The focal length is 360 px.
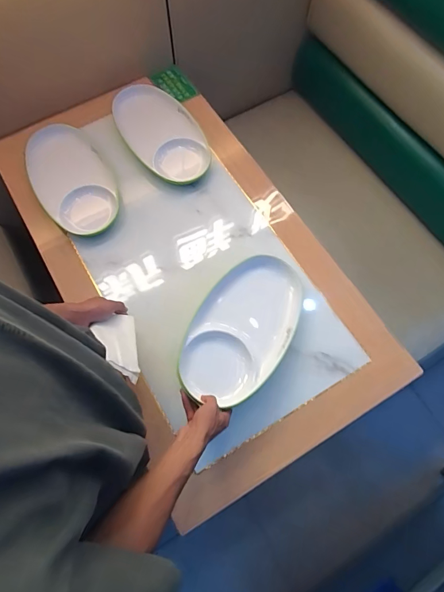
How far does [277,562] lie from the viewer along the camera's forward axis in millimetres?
1243

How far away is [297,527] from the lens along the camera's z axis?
1319 millimetres

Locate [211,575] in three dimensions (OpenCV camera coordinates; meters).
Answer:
(-0.038, 0.963, 1.223)

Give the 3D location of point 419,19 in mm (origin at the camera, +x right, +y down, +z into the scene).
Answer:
(502, -703, 957)

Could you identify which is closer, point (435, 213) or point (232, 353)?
point (232, 353)

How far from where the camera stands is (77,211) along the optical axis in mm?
848

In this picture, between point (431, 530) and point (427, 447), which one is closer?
point (431, 530)

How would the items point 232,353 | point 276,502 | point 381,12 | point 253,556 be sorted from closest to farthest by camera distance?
point 232,353, point 381,12, point 253,556, point 276,502

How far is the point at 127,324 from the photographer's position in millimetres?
711

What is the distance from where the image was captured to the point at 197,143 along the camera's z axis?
948mm

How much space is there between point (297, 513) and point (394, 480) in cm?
37.7

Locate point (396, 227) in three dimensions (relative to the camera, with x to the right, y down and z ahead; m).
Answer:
(0.579, -0.229, 1.229)

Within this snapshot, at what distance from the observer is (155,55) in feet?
3.558

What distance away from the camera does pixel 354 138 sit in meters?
1.261

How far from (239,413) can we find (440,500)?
0.882 meters

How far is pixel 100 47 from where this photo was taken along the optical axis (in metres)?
1.091

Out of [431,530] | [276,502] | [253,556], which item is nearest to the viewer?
[431,530]

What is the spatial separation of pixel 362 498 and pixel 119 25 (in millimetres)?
1716

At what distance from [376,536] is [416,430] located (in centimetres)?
40.9

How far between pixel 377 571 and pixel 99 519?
1.127m

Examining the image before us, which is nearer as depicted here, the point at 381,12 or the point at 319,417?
the point at 319,417

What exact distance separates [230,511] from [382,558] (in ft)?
1.791

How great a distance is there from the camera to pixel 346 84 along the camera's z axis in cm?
127.7
